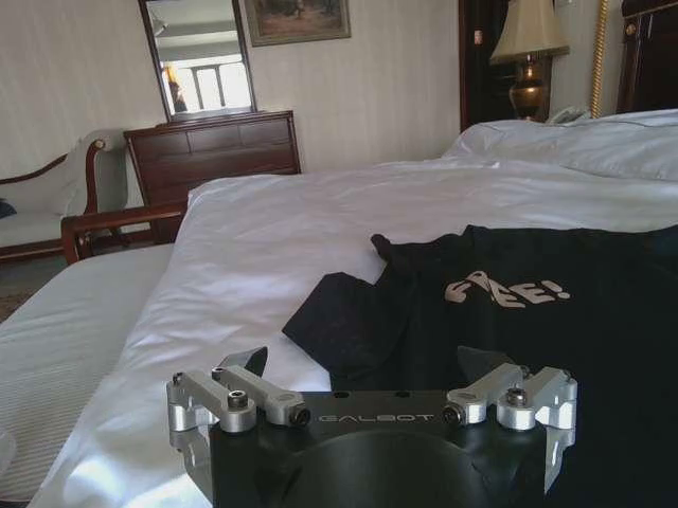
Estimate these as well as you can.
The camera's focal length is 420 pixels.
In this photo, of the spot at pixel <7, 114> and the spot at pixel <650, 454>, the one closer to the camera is the spot at pixel <650, 454>.
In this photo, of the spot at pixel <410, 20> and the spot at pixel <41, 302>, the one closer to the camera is the spot at pixel <41, 302>.
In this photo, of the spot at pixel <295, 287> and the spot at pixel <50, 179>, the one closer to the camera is the spot at pixel <295, 287>.
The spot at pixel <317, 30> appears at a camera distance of 3.30m.
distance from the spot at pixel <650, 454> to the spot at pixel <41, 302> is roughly 1.30m
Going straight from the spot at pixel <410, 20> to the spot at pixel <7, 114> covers 3.17m.
